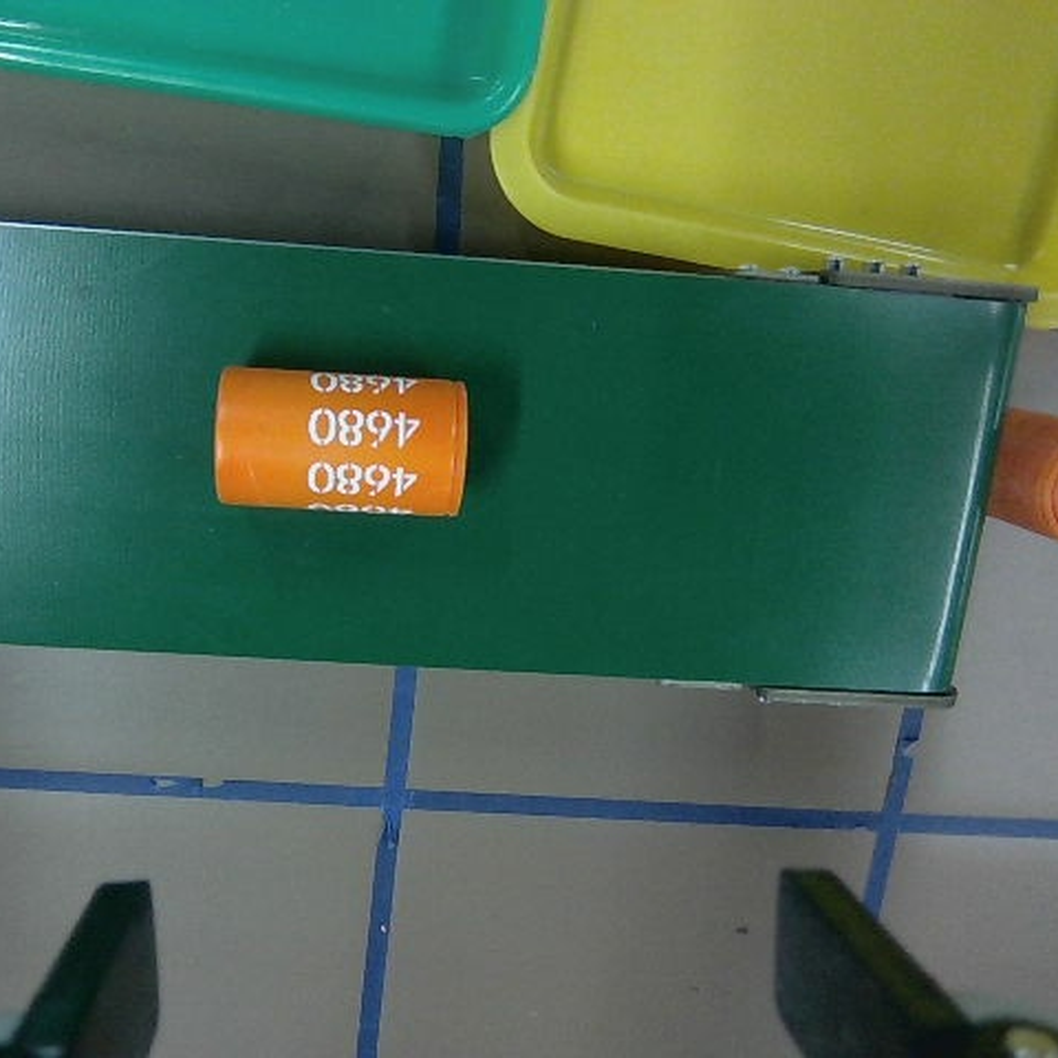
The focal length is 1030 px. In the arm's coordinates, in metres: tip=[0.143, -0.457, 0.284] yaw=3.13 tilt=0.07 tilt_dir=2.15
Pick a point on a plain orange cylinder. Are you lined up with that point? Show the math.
Plain orange cylinder: at (347, 441)
Spot straight below the gripper: (393, 586)
Error right in the image ≈ -0.016 m
Error up in the image ≈ 0.058 m
Image right, in the arm's axes = (cos(yaw), sin(yaw)) = (cos(3.13), sin(3.13)) = (-1.000, 0.012)
Image up, in the arm's axes = (-sin(yaw), cos(yaw)) = (-0.012, -1.000)
Move = error right × image right + error up × image up = -0.016 × (-1.000, 0.012) + 0.058 × (-0.012, -1.000) = (0.015, -0.058) m
Goal = tip + move = (0.143, -0.457) + (0.015, -0.058) = (0.158, -0.515) m
Length of the move = √(0.015² + (-0.058)²) = 0.060 m
Lined up (within 0.02 m)? 0.060 ≥ 0.02, so no
